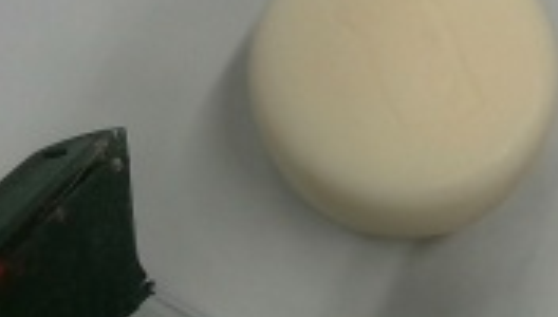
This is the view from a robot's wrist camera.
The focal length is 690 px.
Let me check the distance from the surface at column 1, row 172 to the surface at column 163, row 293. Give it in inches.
approx. 2.1 inches
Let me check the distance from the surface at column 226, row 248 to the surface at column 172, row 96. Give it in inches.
approx. 1.7 inches
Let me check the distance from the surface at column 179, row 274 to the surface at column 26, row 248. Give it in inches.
approx. 3.8 inches
